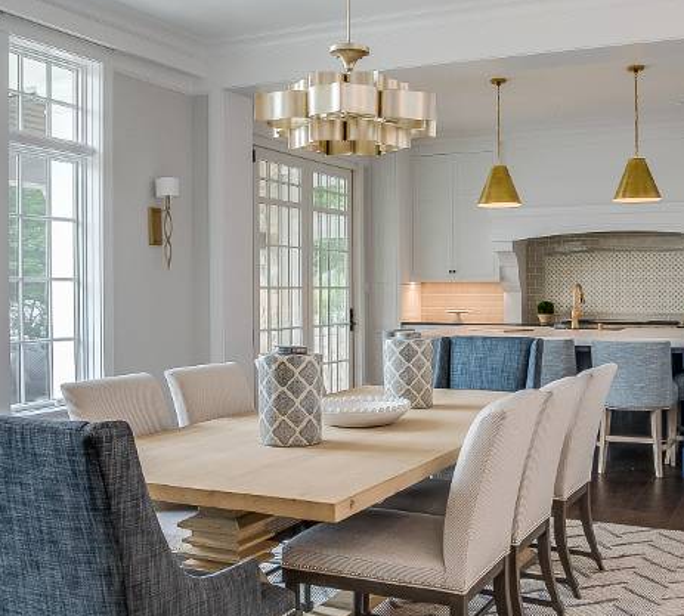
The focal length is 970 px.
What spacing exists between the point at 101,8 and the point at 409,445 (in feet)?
11.3

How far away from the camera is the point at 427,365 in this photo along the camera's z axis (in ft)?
12.3

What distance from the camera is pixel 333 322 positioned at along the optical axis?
28.4 feet

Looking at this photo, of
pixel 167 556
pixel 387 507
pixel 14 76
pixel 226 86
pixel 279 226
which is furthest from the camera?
pixel 279 226

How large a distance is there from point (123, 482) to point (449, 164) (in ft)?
26.2

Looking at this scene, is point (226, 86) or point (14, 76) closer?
point (14, 76)

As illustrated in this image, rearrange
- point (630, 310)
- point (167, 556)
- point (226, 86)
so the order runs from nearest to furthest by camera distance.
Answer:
1. point (167, 556)
2. point (226, 86)
3. point (630, 310)

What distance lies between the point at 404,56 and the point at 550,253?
4481mm

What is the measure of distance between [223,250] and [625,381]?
2.63 m

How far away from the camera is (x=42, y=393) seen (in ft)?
16.6

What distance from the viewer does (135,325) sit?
562 centimetres

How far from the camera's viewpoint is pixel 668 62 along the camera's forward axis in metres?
6.57

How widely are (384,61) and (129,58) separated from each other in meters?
1.45

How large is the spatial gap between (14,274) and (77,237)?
0.49m

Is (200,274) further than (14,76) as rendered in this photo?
Yes

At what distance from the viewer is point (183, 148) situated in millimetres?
6060

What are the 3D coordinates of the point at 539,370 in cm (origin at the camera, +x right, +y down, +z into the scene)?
(117, 37, 571)

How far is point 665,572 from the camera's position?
12.7 feet

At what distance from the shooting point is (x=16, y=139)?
489cm

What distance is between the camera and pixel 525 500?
9.44ft

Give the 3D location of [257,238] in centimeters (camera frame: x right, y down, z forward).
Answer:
(-65, -53, 747)

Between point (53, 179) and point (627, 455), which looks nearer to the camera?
point (53, 179)

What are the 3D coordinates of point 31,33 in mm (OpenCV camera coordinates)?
(-1554, -1372, 4923)
